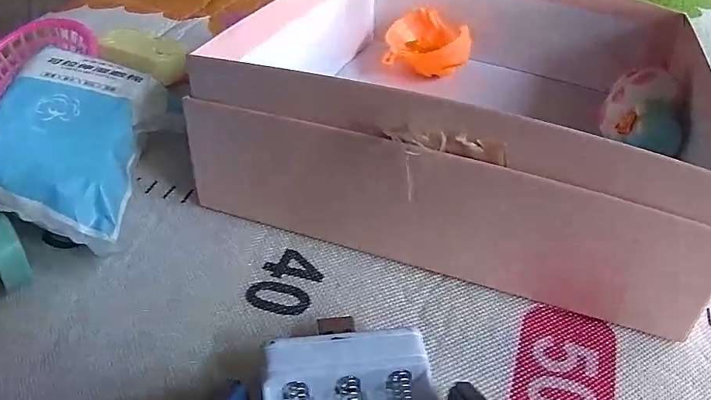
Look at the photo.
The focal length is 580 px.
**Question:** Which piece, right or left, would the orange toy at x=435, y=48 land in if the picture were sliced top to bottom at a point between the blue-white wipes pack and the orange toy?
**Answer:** right

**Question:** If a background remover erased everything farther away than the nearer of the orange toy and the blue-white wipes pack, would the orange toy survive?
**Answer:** no

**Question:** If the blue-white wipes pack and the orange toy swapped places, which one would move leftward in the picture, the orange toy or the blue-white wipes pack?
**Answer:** the orange toy

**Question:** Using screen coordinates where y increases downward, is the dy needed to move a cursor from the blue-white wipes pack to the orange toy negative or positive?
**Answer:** negative

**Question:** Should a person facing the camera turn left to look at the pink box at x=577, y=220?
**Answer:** yes

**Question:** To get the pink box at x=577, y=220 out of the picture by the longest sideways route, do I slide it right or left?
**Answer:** left

